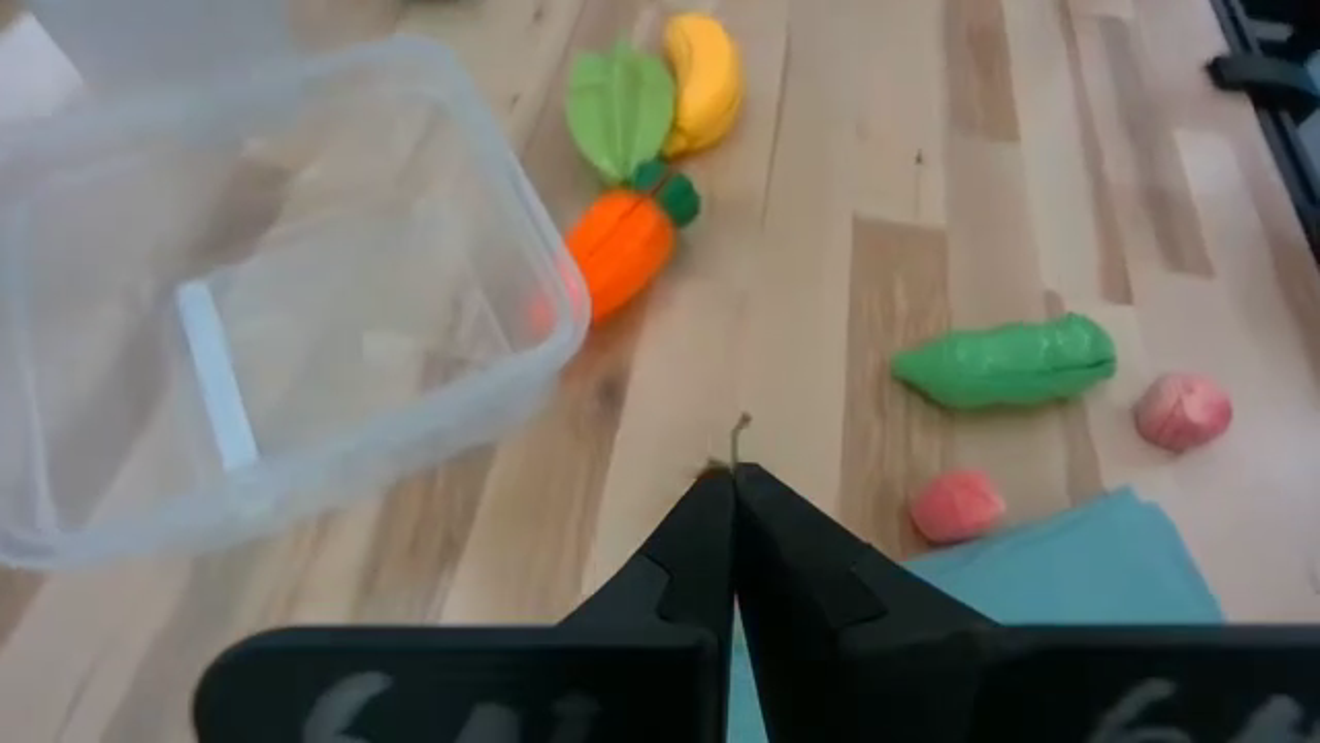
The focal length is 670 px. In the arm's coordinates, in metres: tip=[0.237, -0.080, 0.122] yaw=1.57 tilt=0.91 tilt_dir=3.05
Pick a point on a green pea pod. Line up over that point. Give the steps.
Green pea pod: pixel (1024, 362)
Where the gripper would land: (653, 645)
Gap right in the picture ≈ 0.140 m
Gap up in the picture ≈ 0.099 m
Picture right, in the arm's axes = (cos(yaw), sin(yaw)) = (cos(1.57), sin(1.57)) = (0.001, 1.000)
Picture up, in the arm's axes = (-sin(yaw), cos(yaw)) = (-1.000, 0.001)
Move = gap right × picture right + gap up × picture up = 0.140 × (0.001, 1.000) + 0.099 × (-1.000, 0.001) = (-0.099, 0.140) m
Target = tip + move = (0.237, -0.080) + (-0.099, 0.140) = (0.138, 0.060) m
Distance to move = √((-0.099)² + 0.140²) = 0.171 m
Lined up already (within 0.02 m)? 0.171 ≥ 0.02, so no
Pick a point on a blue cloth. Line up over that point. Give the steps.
Blue cloth: pixel (1094, 566)
Where the gripper would land: (653, 645)
Gap right in the picture ≈ 0.148 m
Gap up in the picture ≈ 0.022 m
Picture right, in the arm's axes = (cos(yaw), sin(yaw)) = (cos(1.57), sin(1.57)) = (0.001, 1.000)
Picture up, in the arm's axes = (-sin(yaw), cos(yaw)) = (-1.000, 0.001)
Move = gap right × picture right + gap up × picture up = 0.148 × (0.001, 1.000) + 0.022 × (-1.000, 0.001) = (-0.022, 0.148) m
Target = tip + move = (0.237, -0.080) + (-0.022, 0.148) = (0.215, 0.068) m
Distance to move = √((-0.022)² + 0.148²) = 0.150 m
Lined up already (within 0.02 m)? 0.150 ≥ 0.02, so no
